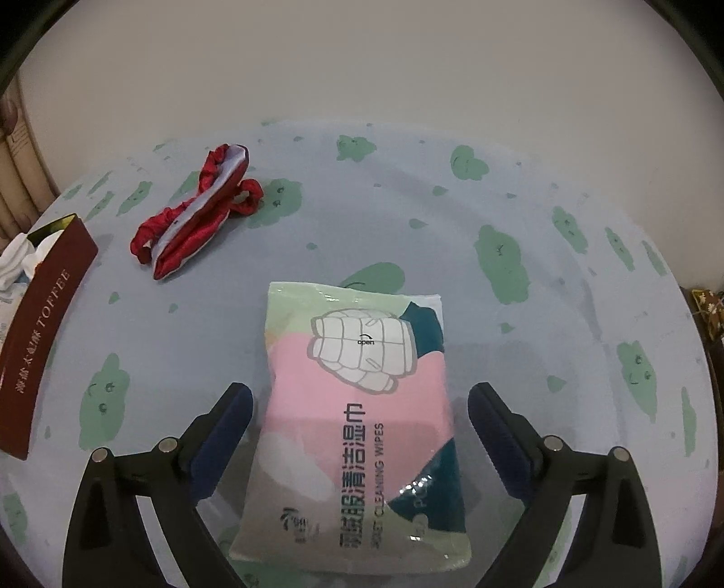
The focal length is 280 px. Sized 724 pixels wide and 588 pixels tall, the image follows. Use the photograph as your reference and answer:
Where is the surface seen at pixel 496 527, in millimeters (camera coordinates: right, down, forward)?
(63, 102, 88)

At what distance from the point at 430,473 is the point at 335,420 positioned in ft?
0.136

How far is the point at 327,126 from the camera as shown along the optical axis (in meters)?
0.303

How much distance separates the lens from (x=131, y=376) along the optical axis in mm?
123

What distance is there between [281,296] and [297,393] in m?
0.060

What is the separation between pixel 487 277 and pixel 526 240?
0.070 meters

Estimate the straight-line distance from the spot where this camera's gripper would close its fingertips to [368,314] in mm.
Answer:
34

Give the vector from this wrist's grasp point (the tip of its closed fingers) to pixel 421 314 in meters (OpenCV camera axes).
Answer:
(0.030, -0.033, 0.010)

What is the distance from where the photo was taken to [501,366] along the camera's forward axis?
0.451 ft

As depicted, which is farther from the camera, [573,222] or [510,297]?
[573,222]

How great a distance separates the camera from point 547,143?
0.883 ft

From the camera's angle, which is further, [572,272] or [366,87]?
[366,87]

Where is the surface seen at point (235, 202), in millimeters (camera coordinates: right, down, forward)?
(-100, -84, 196)

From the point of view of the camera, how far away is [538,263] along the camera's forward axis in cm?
18.5

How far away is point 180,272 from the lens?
170mm

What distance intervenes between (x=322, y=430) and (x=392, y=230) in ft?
0.485

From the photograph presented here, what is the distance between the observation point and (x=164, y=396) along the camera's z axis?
11.9 cm

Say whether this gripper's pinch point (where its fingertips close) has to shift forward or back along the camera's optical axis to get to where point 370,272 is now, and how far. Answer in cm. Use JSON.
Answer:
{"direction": "forward", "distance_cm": 4.3}

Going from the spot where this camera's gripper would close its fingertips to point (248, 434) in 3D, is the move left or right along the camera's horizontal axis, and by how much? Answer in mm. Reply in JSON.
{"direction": "left", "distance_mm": 54}

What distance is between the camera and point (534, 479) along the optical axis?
56mm

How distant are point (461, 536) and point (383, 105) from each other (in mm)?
405

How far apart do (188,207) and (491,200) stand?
0.254 metres

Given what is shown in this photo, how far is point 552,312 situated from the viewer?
15.9cm

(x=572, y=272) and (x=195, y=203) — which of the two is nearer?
(x=195, y=203)

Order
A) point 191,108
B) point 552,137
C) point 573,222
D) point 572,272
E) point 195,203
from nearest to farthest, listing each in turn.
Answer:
1. point 195,203
2. point 572,272
3. point 573,222
4. point 552,137
5. point 191,108

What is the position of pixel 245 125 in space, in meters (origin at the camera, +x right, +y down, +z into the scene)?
(-0.169, -0.267, 0.319)

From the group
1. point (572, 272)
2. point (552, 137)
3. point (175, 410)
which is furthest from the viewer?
point (552, 137)
